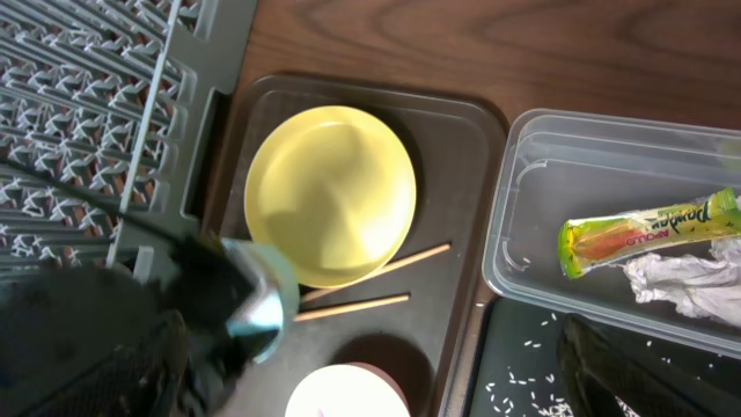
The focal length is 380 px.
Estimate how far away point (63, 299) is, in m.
0.16
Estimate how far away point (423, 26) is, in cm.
39.7
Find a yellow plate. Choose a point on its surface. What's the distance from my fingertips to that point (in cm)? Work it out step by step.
Where the fingertips would meet: at (366, 344), depth ≈ 9.5 cm
Yellow plate: at (330, 187), depth ≈ 40.1 cm
Ahead = object depth - fingertip depth = 40.1 - 9.5 = 30.6 cm
Right of the fingertips ≈ -3.9 cm
Down from the fingertips ≈ -5.6 cm
Distance = √(ahead² + right² + down²) = √(30.6² + (-3.9)² + (-5.6)²) = 31.4 cm
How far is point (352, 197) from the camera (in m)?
0.39
